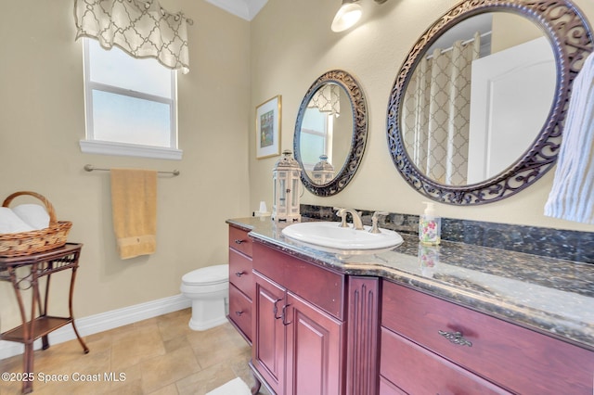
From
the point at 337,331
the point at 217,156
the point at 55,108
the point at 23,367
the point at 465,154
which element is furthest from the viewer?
the point at 217,156

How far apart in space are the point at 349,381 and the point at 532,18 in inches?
53.0

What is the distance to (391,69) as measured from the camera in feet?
3.94

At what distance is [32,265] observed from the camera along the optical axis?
1.29 m

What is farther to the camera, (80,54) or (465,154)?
(80,54)

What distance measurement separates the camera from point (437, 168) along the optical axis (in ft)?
3.34

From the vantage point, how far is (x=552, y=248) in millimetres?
741

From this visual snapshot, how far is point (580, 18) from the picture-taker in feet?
2.31

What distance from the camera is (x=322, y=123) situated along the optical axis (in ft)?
5.21

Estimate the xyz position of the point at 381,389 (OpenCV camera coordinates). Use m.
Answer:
(0.25, 0.57, 0.69)

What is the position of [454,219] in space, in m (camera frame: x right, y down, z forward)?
(0.66, 0.09, 0.96)

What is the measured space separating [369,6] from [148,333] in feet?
8.74

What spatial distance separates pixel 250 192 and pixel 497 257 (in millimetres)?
2105

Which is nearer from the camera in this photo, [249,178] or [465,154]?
[465,154]

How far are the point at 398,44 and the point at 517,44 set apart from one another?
19.3 inches

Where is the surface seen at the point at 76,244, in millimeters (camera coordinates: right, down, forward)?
(-1482, 315, 1553)

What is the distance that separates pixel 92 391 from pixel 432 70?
2386 millimetres

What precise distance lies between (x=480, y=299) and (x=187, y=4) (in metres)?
2.82

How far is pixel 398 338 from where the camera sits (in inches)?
25.3

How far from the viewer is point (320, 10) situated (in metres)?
1.60

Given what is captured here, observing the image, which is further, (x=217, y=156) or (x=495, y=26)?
(x=217, y=156)

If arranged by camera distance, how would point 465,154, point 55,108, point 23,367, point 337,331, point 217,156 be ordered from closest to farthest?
point 337,331, point 465,154, point 23,367, point 55,108, point 217,156

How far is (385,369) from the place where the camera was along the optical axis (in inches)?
26.5
